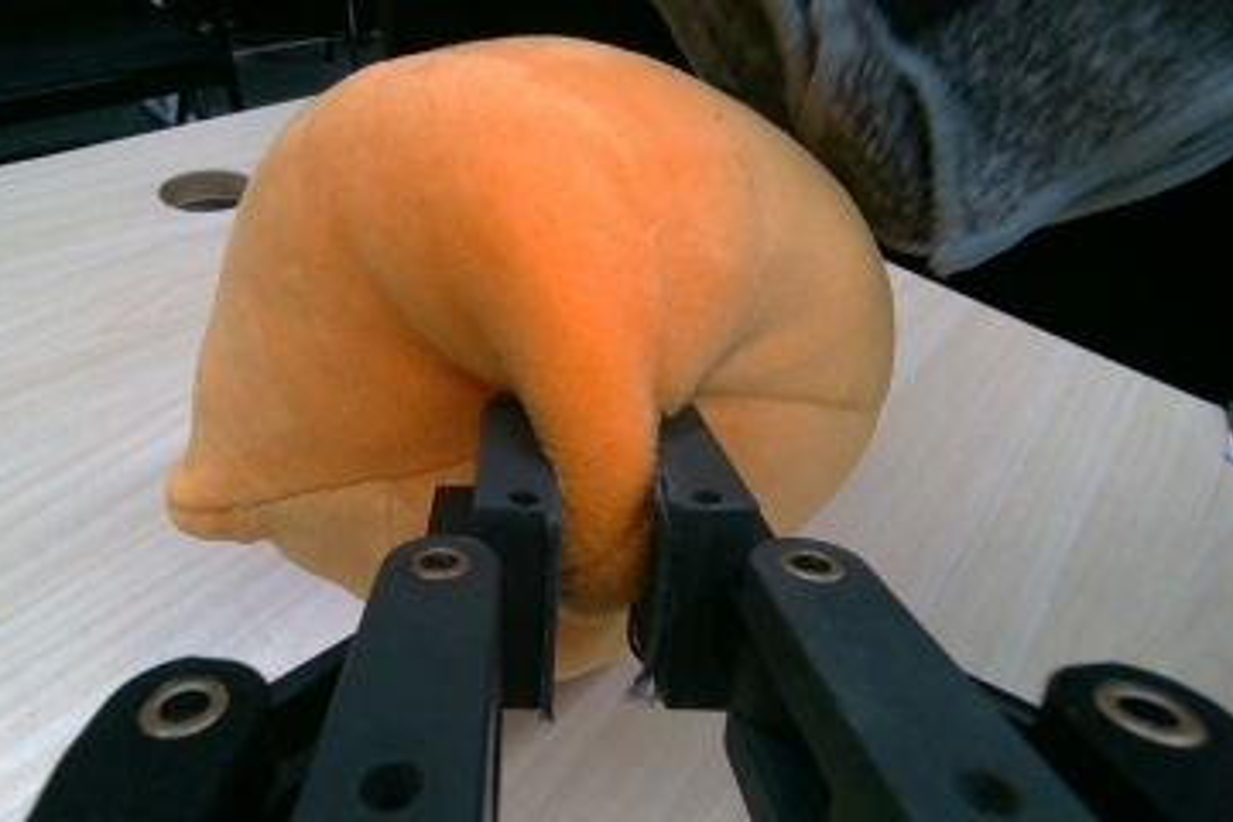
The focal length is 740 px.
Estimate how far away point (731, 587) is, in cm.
7.5
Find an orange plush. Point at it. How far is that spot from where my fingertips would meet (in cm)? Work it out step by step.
Where the fingertips would meet: at (588, 453), depth ≈ 11.2 cm
Orange plush: at (549, 289), depth ≈ 7.6 cm
Forward = object depth - fingertip depth = 7.6 - 11.2 = -3.6 cm
Right of the fingertips ≈ -0.7 cm
Down from the fingertips ≈ -1.9 cm
Total distance = √(forward² + right² + down²) = √((-3.6)² + (-0.7)² + (-1.9)²) = 4.1 cm
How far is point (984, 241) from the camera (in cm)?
14.1
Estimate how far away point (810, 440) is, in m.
0.111
